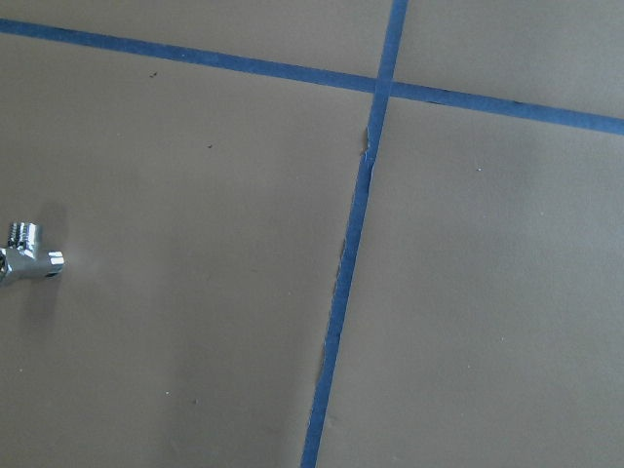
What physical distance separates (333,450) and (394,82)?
262 mm

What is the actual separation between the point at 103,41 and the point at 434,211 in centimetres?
26.9

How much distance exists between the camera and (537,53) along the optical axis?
307 mm

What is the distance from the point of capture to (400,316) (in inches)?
12.33

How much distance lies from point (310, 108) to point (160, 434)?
258mm

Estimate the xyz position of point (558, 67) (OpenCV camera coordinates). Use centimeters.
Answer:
(16.8, -11.2, 30.6)

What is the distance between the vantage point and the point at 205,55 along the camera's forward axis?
0.324 m

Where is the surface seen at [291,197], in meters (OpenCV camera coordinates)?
(-0.015, -0.025, 0.319)

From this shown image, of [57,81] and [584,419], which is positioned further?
[57,81]

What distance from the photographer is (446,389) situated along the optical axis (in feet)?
1.019

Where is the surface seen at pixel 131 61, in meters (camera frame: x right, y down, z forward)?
(-0.132, -0.124, 0.328)

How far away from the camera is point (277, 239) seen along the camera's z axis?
1.048 feet

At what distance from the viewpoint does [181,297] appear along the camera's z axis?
0.324m

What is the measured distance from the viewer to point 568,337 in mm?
305

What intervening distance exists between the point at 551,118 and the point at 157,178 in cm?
27.9

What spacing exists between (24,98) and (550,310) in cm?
40.7

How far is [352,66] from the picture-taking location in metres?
0.316

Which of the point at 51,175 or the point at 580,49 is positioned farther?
the point at 51,175

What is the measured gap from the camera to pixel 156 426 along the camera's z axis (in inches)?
12.81

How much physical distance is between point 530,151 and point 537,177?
0.061ft
